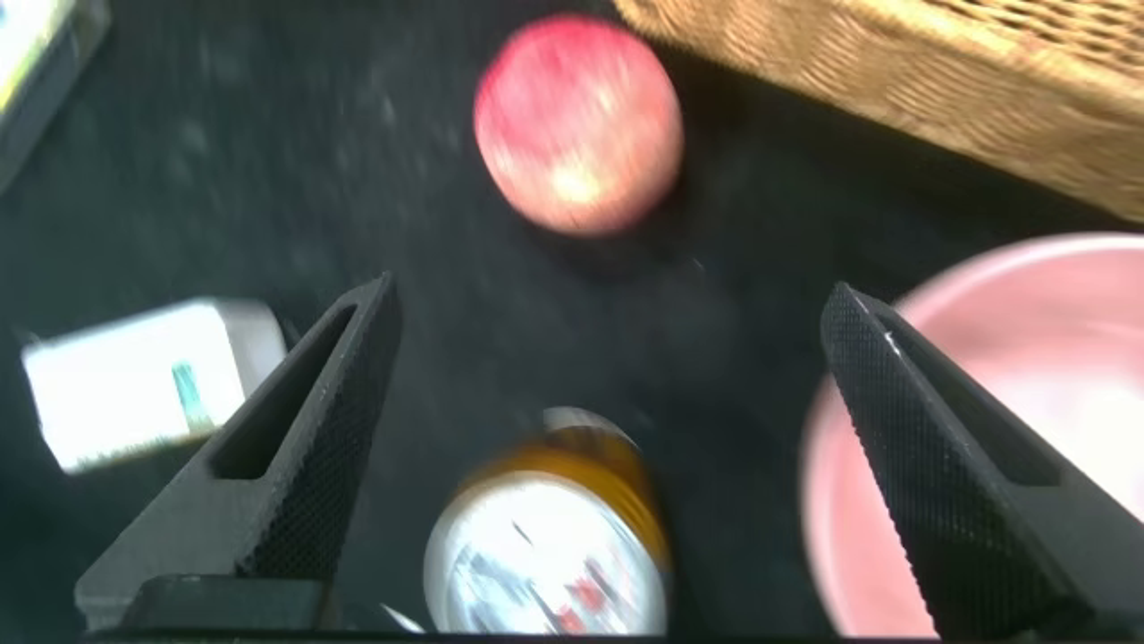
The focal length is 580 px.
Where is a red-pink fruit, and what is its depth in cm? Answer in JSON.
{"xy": [578, 126], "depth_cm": 17.3}
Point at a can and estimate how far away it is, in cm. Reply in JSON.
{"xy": [546, 553], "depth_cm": 15.2}
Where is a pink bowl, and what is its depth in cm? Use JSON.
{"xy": [1030, 312], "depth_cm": 19.0}
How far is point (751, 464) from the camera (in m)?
0.23
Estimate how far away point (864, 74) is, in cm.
19.7
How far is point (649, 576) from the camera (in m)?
0.15
